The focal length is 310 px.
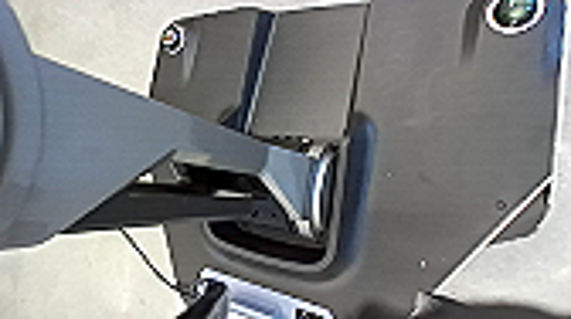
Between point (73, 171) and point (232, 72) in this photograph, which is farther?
point (232, 72)

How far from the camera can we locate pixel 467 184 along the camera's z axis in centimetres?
35.6

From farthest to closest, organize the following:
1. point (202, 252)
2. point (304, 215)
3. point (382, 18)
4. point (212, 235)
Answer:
point (202, 252) → point (212, 235) → point (382, 18) → point (304, 215)

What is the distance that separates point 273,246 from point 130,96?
0.343 m

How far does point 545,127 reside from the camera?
0.333m

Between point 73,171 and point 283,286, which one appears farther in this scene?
point 283,286

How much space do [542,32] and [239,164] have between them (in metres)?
0.371

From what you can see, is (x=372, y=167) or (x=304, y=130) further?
(x=304, y=130)

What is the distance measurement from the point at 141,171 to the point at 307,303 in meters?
0.326

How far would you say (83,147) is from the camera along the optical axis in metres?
0.140

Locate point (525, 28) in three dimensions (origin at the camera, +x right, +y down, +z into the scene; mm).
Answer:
(275, -150, 351)

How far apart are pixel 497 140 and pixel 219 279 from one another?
1.424ft

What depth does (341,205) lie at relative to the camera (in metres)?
0.382

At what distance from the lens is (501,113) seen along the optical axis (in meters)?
0.354

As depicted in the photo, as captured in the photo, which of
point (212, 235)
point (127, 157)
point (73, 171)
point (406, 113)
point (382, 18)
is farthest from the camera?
point (212, 235)

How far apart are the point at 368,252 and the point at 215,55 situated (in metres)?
0.417

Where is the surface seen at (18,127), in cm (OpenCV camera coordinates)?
(-10.1, -1.2, 11.7)

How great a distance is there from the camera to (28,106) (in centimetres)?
12.0

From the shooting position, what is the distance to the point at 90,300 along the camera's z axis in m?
1.073

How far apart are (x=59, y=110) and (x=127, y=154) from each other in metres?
0.038

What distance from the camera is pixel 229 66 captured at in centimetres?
53.7

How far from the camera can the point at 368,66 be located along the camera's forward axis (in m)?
0.424

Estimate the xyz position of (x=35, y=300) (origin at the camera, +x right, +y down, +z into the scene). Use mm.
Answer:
(-965, 548, 1186)
